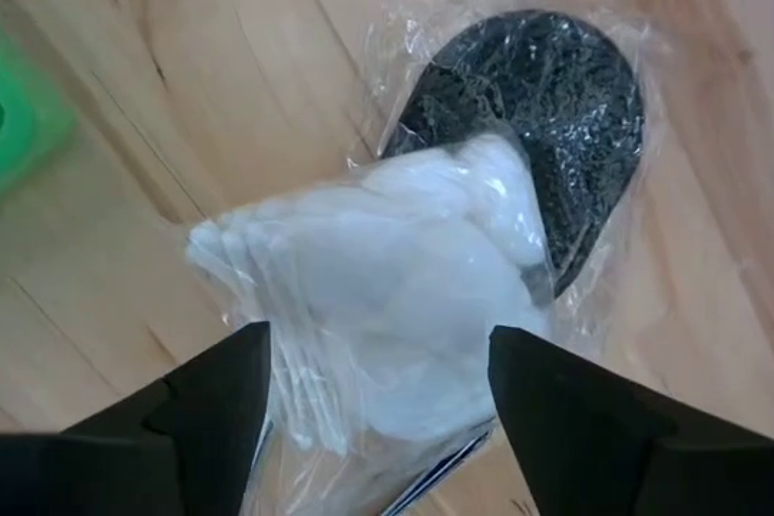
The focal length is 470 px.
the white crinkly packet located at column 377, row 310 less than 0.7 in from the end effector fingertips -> yes
